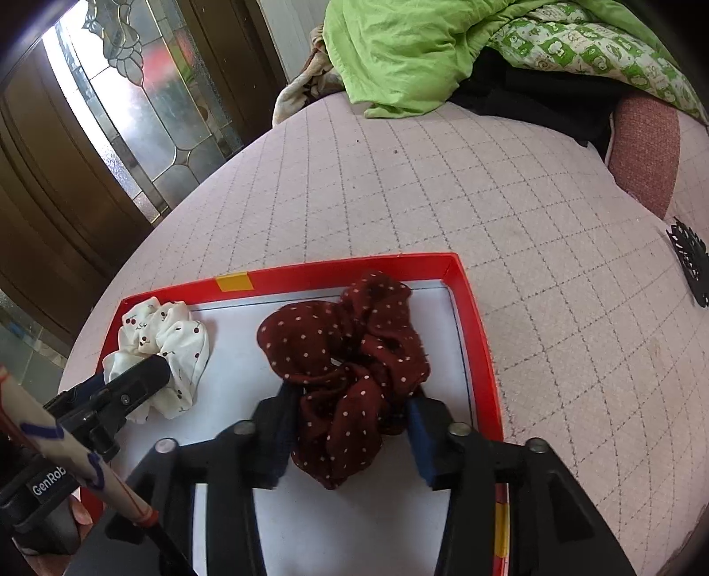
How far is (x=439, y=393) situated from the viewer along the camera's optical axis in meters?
0.12

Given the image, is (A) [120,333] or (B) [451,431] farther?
(A) [120,333]

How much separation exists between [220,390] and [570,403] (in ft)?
0.67

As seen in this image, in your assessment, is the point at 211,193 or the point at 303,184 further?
the point at 211,193

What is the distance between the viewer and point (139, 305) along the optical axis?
150 mm

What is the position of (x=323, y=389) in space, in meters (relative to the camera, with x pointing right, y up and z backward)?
(-0.010, -0.032, -0.102)

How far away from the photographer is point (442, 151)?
239 millimetres

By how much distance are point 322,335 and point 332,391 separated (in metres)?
0.02

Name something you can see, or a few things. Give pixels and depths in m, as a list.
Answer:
- tray (333, 268): 0.151 m
- white scrunchie (168, 341): 0.137 m
- dark red polka-dot scrunchie (354, 363): 0.110 m

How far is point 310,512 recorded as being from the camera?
3.96 inches

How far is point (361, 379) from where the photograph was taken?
101mm

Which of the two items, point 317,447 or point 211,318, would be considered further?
point 211,318

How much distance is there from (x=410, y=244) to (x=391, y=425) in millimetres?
127

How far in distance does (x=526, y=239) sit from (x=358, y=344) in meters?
0.15

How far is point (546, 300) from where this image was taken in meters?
0.14

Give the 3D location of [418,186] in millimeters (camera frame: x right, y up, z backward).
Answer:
(60, 106, -220)

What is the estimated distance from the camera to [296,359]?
105 mm

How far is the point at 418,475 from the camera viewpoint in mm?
105
